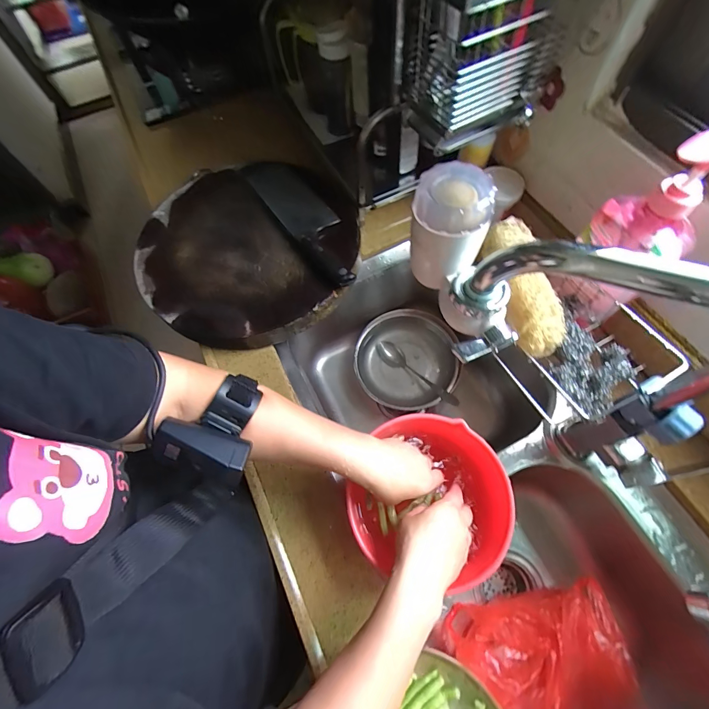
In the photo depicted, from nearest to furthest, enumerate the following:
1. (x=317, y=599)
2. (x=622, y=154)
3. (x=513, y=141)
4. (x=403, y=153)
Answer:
(x=317, y=599), (x=622, y=154), (x=513, y=141), (x=403, y=153)

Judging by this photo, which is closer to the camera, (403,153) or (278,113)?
(403,153)

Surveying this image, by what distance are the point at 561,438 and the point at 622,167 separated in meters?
0.361

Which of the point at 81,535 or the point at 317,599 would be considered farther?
the point at 317,599

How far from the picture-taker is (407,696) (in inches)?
12.81

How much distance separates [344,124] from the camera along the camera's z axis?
26.18 inches

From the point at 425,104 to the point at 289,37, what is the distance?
1.164 ft

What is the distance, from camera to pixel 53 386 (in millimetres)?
199

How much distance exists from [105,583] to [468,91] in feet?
1.731

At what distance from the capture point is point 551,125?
459mm

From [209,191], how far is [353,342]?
1.258 ft

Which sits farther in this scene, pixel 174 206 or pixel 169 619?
pixel 174 206

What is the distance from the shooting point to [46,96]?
5.450ft

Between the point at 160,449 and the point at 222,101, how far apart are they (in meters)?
0.791

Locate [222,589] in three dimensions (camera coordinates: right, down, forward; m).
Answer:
(-0.111, 0.197, 0.292)

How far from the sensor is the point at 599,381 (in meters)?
0.366

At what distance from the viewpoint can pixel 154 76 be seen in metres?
1.811

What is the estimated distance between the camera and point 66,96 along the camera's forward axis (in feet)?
5.559

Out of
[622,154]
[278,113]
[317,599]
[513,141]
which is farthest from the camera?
[278,113]

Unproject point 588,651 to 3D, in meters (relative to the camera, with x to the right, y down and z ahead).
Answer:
(0.283, 0.360, 0.422)

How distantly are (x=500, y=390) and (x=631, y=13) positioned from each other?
1.680ft

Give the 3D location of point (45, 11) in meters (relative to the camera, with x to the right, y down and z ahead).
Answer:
(-1.554, -1.725, 1.752)

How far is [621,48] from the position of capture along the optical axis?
0.368m
